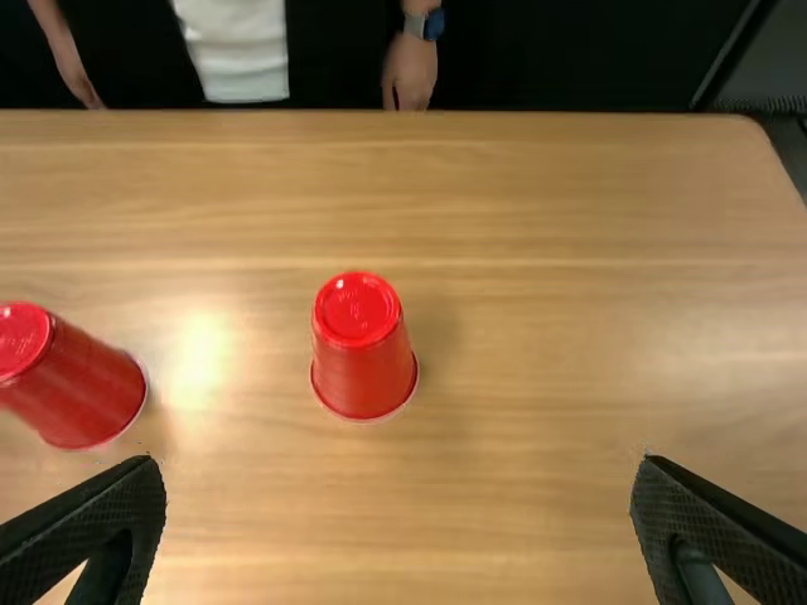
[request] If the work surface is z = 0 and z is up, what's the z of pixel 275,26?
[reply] Its height is 8.9 centimetres.
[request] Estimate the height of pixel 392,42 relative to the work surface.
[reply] It's 5.3 centimetres up.
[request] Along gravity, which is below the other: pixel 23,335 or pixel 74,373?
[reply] Pixel 74,373 is lower.
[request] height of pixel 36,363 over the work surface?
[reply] Its height is 11.0 centimetres.
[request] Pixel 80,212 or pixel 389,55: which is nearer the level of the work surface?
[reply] It's pixel 80,212.
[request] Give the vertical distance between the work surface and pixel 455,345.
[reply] It's 0.0 centimetres up.
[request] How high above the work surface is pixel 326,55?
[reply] Its height is 5.2 centimetres.
